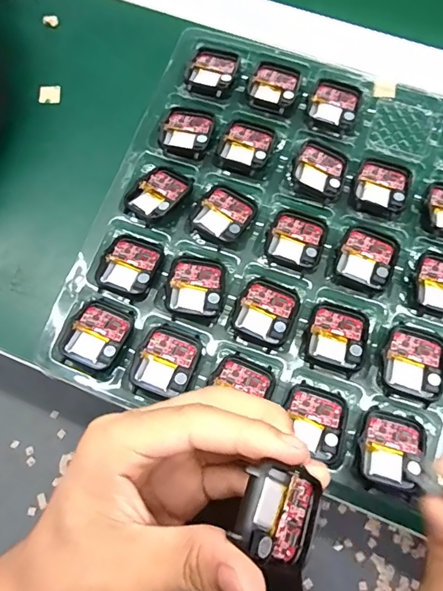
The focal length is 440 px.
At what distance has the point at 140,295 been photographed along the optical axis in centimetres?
29.0

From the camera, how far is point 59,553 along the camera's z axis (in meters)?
0.178

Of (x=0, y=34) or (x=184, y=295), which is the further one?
(x=0, y=34)

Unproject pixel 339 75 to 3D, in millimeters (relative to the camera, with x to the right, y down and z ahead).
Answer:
(89, -166, 335)

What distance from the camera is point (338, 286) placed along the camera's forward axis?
0.290 m

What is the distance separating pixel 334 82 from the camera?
332 mm

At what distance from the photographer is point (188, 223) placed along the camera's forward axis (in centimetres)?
30.3

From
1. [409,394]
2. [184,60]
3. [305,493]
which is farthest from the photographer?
[184,60]

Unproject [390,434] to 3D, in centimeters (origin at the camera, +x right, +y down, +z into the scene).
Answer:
(10.1, 8.3, 26.6)

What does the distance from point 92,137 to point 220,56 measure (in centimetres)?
11.9

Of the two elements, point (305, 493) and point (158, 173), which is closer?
point (305, 493)

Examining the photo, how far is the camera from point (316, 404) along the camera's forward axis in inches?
10.79

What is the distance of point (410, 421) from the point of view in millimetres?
270

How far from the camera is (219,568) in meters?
0.152

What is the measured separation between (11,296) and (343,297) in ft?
0.743

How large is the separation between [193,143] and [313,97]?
0.095m

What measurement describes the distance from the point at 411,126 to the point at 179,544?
314 mm

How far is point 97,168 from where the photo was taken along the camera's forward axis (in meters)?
0.353

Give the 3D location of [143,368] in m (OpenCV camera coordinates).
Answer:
(-0.049, 0.046, 0.280)

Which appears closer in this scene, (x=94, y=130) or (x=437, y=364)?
(x=437, y=364)

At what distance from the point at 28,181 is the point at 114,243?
91mm

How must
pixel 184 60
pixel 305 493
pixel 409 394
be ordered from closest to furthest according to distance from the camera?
pixel 305 493 → pixel 409 394 → pixel 184 60

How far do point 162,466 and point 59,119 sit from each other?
0.913 feet
